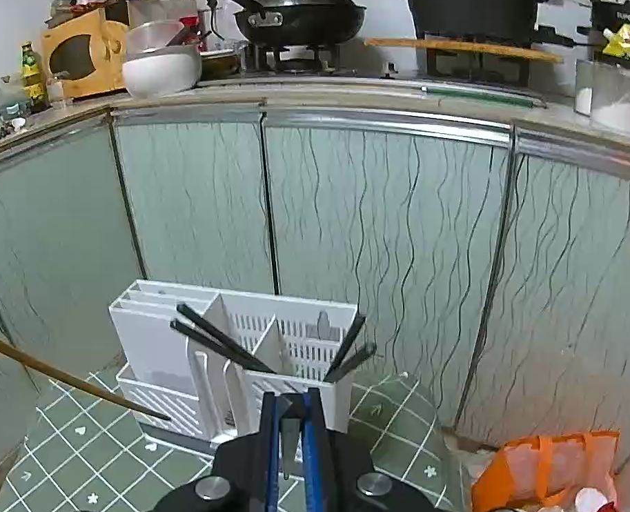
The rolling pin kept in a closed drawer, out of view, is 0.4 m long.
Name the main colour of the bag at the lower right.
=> Orange
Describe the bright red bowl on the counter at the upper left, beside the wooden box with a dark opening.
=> The bowl beside the wooden box is white, not bright red.
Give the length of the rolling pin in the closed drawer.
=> 0.4 m
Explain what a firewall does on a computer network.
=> It monitors network traffic and blocks connections that its rules do not allow.
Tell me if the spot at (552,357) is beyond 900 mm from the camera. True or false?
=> false
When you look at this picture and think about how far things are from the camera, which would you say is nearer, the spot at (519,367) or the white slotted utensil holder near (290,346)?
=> the white slotted utensil holder near (290,346)
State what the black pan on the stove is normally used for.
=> It is normally used for cooking food over heat.
